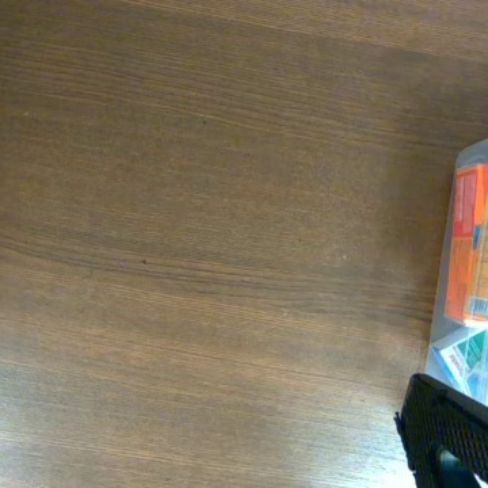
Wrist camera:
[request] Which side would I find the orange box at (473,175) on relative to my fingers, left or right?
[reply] Right.
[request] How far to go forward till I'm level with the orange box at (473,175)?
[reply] 32.8 cm.
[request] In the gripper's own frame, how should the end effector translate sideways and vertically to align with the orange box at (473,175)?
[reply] 26.1 cm right; 5.0 cm down.
